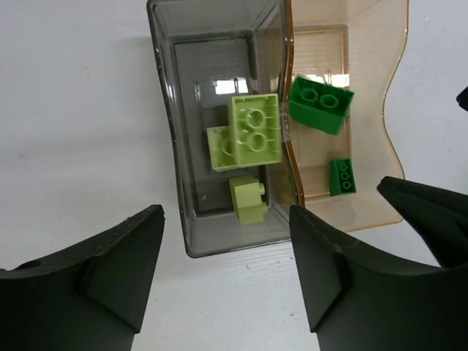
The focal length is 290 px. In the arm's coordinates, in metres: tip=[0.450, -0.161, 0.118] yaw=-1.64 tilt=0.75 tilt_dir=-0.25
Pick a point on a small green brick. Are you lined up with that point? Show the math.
Small green brick: at (254, 113)
Spot straight below the gripper: (210, 181)
Offset right in the picture ≈ 0.026 m
Offset up in the picture ≈ 0.053 m
Picture right, in the arm's axes = (cos(yaw), sin(yaw)) = (cos(-1.64), sin(-1.64)) = (-0.069, -0.998)
Picture up, in the arm's axes = (-sin(yaw), cos(yaw)) = (0.998, -0.069)
Move = offset right × picture right + offset up × picture up = 0.026 × (-0.069, -0.998) + 0.053 × (0.998, -0.069) = (0.051, -0.030) m
Goal = tip + move = (0.450, -0.161) + (0.051, -0.030) = (0.501, -0.191) m
Distance to move = √(0.051² + (-0.030)²) = 0.059 m
Lined up (within 0.02 m)? 0.059 ≥ 0.02, so no
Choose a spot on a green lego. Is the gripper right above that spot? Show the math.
Green lego: at (319, 105)
Spot straight below the gripper: (210, 181)
Offset right in the picture ≈ 0.083 m
Offset up in the picture ≈ 0.061 m
Picture right, in the arm's axes = (cos(yaw), sin(yaw)) = (cos(-1.64), sin(-1.64)) = (-0.069, -0.998)
Picture up, in the arm's axes = (-sin(yaw), cos(yaw)) = (0.998, -0.069)
Move = offset right × picture right + offset up × picture up = 0.083 × (-0.069, -0.998) + 0.061 × (0.998, -0.069) = (0.055, -0.087) m
Goal = tip + move = (0.450, -0.161) + (0.055, -0.087) = (0.505, -0.248) m
Distance to move = √(0.055² + (-0.087)²) = 0.103 m
Lined up (within 0.02 m)? 0.103 ≥ 0.02, so no
